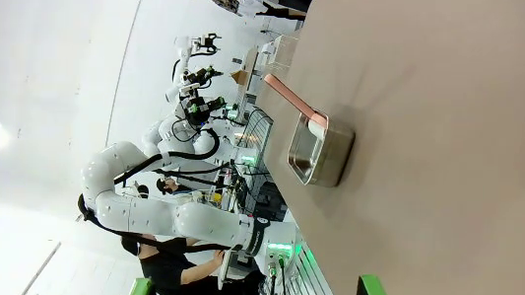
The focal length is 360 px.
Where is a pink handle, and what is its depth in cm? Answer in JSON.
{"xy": [276, 84], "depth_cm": 60.8}
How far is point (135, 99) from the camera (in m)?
4.226
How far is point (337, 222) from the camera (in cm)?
58.9
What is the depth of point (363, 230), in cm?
49.8
